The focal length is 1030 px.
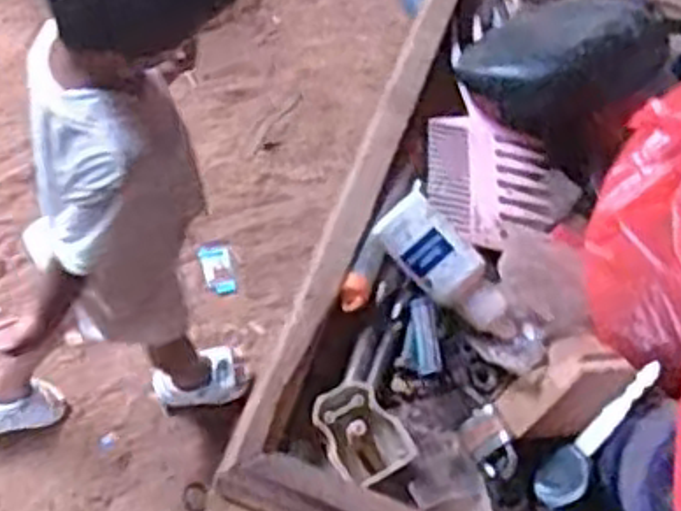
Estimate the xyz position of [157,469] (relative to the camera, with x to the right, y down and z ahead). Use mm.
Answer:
(-276, 322, 1518)

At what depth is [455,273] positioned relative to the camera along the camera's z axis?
0.486 metres

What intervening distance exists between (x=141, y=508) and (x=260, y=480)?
3.684 ft

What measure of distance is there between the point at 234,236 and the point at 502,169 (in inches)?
51.16

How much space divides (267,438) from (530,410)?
0.124m

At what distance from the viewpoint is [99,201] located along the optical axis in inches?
38.29

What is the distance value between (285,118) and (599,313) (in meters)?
1.539

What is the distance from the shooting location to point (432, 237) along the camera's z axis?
1.602 feet

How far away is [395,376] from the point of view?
48.8cm

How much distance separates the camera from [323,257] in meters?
0.497

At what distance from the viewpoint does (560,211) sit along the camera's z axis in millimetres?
550

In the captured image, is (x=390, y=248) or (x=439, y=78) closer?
(x=390, y=248)

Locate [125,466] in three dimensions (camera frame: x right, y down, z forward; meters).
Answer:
(-0.323, 0.317, 1.513)

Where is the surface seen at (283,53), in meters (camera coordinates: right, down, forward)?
(-0.118, -0.405, 2.072)

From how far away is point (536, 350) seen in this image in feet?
1.620

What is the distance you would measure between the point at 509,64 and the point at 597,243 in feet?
0.380

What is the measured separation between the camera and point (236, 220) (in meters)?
1.848

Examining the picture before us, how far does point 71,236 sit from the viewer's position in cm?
99.3

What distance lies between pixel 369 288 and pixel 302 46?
165.0 cm
